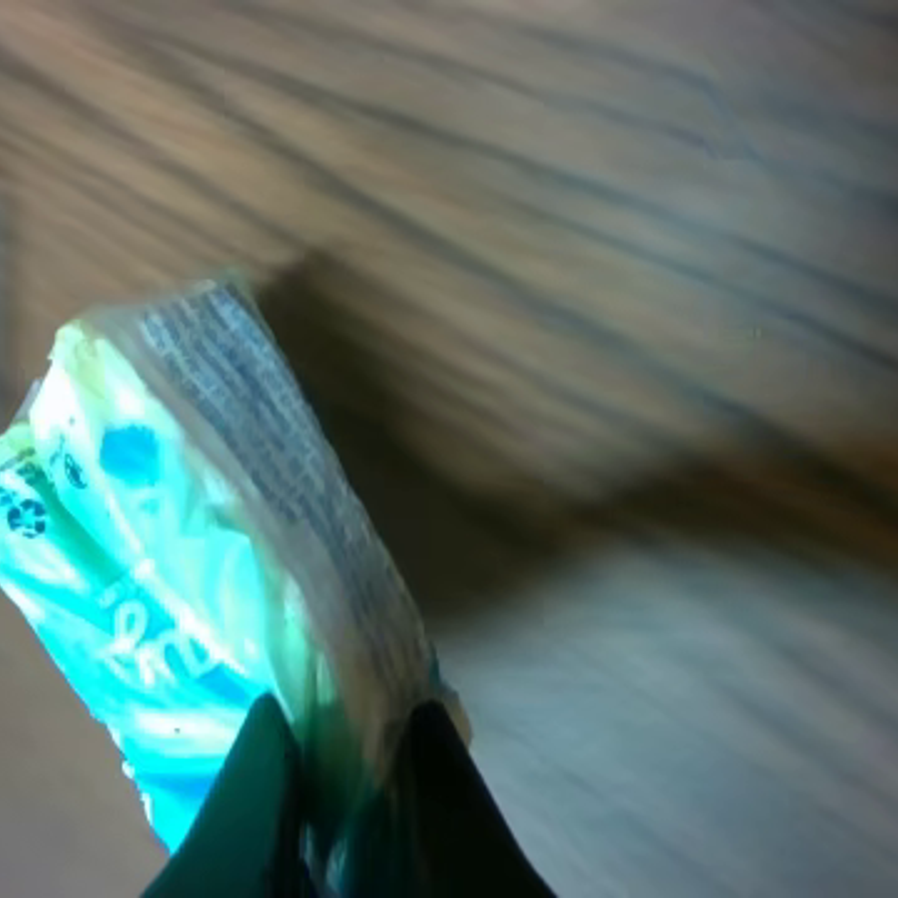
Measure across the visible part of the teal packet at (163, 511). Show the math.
Real size ~ 5.4 cm
Edges: (51, 357), (371, 797)
Size in pixels = sqrt((371 - 51)**2 + (797 - 357)**2) = 544 px
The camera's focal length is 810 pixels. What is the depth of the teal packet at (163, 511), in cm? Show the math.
Distance from the camera = focal length * real size / size in pixels = 810 * 5.4 / 544 = 8.0 cm
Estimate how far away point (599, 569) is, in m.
0.110
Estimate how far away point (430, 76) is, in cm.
10.0
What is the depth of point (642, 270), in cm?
9.4
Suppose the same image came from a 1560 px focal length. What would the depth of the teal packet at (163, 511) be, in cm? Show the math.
Distance from the camera = focal length * real size / size in pixels = 1560 * 5.4 / 544 = 15.5 cm
